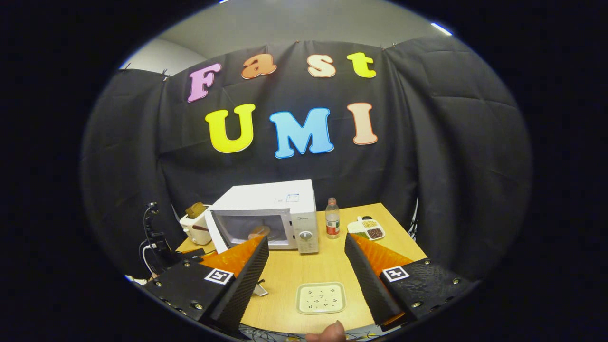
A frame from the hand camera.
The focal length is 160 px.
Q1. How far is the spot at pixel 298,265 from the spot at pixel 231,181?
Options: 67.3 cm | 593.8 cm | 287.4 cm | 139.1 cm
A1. 67.3 cm

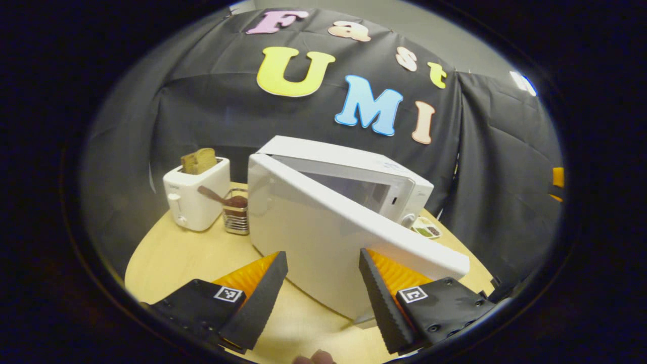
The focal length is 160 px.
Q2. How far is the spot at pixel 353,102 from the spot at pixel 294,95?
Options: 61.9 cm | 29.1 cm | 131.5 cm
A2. 29.1 cm

